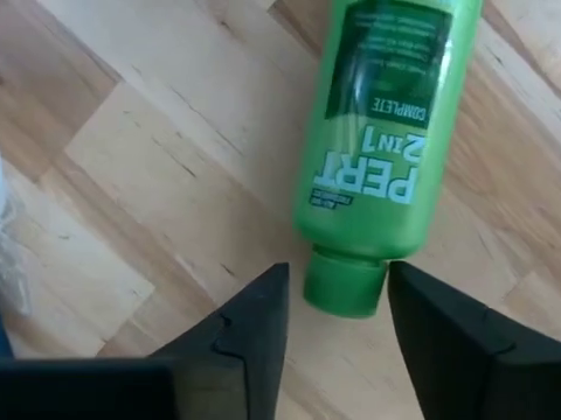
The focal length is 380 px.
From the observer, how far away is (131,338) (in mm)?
128

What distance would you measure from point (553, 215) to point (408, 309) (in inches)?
2.71

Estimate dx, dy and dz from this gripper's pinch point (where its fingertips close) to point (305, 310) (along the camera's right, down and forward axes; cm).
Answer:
(-1.0, 1.5, 1.6)

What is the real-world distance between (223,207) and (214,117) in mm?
28

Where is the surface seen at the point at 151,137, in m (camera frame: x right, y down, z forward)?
(-0.040, -0.023, 0.120)

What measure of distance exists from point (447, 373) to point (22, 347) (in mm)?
132

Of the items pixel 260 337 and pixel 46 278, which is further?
pixel 46 278

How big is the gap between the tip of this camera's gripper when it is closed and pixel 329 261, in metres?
0.01

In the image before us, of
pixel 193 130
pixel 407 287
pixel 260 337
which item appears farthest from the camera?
pixel 193 130

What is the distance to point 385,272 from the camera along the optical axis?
0.333 ft

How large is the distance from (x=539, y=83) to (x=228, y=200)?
0.10 metres

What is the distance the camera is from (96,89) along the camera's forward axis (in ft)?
0.39

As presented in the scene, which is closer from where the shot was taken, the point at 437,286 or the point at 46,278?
the point at 437,286

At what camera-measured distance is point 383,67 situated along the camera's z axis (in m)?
0.09

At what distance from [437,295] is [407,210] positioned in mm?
23

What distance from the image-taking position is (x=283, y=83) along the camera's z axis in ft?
0.38

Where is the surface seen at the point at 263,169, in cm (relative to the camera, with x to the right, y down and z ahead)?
(-0.5, -1.3, 11.9)

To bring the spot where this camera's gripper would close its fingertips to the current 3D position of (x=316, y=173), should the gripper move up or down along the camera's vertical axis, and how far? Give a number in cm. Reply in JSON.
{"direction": "up", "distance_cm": 2.8}

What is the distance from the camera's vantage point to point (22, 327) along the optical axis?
12.9 centimetres

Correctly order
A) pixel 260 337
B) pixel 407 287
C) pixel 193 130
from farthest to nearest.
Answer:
pixel 193 130
pixel 407 287
pixel 260 337

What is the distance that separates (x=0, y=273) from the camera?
12.6 centimetres

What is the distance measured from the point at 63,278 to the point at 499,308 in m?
0.14

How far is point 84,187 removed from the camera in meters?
0.12

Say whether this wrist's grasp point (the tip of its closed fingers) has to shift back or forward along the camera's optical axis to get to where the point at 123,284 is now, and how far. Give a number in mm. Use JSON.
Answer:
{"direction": "forward", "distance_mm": 18}

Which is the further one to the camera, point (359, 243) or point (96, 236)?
point (96, 236)

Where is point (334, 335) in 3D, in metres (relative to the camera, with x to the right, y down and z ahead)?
(0.018, 0.042, 0.124)

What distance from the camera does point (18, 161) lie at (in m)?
0.12
